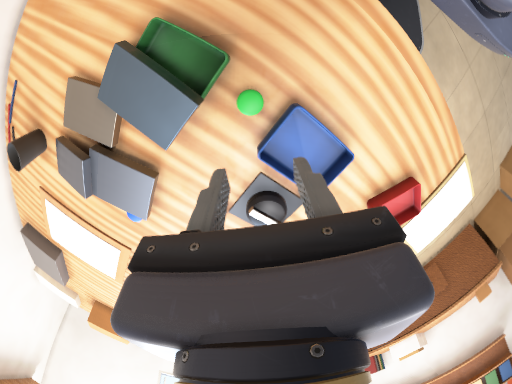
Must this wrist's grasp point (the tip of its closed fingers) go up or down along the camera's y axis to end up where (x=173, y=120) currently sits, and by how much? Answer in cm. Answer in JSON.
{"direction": "up", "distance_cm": 8.0}

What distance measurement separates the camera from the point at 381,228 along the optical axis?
65mm

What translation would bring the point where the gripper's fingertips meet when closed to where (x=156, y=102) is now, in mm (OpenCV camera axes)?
(-133, -101, 60)

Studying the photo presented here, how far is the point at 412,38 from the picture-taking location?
51.6 cm

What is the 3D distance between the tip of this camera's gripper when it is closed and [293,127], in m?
0.17

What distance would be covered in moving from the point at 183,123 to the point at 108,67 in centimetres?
14.2

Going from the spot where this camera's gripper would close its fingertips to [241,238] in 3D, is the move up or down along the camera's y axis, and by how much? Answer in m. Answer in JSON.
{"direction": "down", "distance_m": 0.032}

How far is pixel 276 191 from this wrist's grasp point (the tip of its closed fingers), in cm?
20.1

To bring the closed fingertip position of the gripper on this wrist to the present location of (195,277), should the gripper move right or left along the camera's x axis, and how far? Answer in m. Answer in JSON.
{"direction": "left", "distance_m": 0.024}

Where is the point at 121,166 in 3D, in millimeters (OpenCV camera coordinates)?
(-235, -44, 297)

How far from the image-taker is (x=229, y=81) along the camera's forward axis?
26.4cm

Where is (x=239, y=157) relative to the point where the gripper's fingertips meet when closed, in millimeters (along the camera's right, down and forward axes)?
(-31, -42, 169)

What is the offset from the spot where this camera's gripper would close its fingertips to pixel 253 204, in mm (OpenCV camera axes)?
(-8, 37, 188)

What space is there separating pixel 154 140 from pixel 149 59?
0.12 m

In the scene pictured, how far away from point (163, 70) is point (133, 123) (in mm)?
95

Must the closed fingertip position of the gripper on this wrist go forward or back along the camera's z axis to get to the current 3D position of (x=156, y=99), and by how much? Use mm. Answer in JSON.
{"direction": "forward", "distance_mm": 57}

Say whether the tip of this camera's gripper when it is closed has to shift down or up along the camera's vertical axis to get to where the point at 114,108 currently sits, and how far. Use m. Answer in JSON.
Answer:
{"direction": "up", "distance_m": 0.109}

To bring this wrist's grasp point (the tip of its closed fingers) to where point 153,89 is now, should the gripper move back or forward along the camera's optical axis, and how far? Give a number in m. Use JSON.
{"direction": "forward", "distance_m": 0.046}

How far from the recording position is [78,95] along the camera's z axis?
0.23 metres

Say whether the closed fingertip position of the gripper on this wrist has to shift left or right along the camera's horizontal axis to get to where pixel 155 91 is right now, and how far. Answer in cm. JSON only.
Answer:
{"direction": "left", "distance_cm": 13.0}
